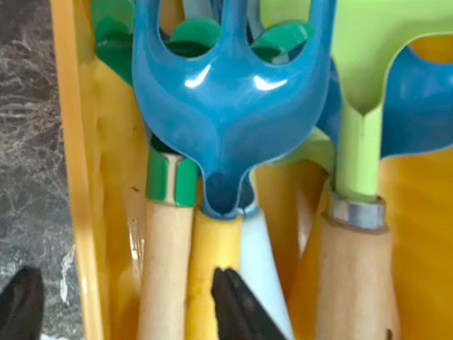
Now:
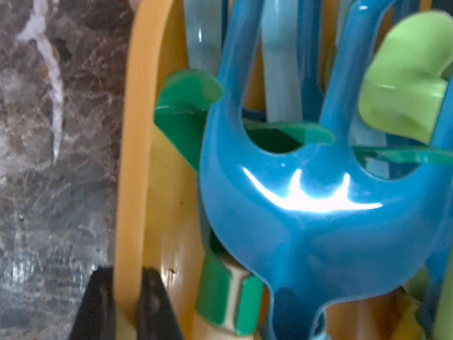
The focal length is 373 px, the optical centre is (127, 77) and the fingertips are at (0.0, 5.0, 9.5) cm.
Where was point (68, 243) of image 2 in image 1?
[6, 59]
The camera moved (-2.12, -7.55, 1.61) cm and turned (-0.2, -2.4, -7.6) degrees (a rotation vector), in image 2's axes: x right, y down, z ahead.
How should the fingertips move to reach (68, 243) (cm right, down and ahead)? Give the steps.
Same point in image 1: (6, 59)
Lens distortion: small
With the camera's turn undone = (6, 59) rotated by (0.2, 2.4, 7.6) degrees = (26, 43)
Parallax in y = 43 − 243 = -200 px
Pixels from centre = 43 − 77 = -34 px
Depth = (focal length × move down − pixels from centre × move ahead) / parallax = (373 × (-7.55) − (-34) × 1.61) / (-200) = (-2816.15 − (-54.74)) / (-200) = -2761.41 / (-200) = 13.8 cm
Right of the camera ≈ -2.2 cm
Down from the camera ≈ 5.8 cm
From the fingertips = (right, down, depth) − fingertips = (-2.2, 5.8, 13.8) − (0.0, 5.0, 9.5) = (-2.2, 0.8, 4.3) cm
Is that point where the fingertips would close? no
